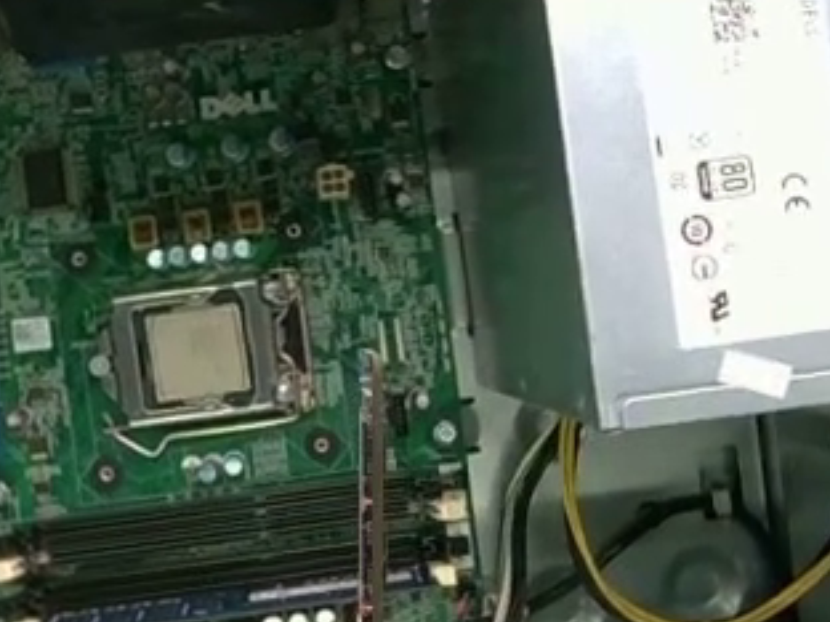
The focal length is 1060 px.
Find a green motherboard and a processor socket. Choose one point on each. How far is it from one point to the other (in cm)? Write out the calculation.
Green motherboard: at (70, 312), depth ≈ 36.6 cm
Processor socket: at (206, 354), depth ≈ 36.1 cm
Gap across the image ≈ 5.0 cm
Depth gap = 36.6 − 36.1 = 0.5 cm
Total distance = √(gap across the image² + depth gap²) = √(5.0² + 0.5²) = 5.0 cm
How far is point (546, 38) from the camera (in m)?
0.23
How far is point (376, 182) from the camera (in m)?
0.37
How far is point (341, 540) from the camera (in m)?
0.36
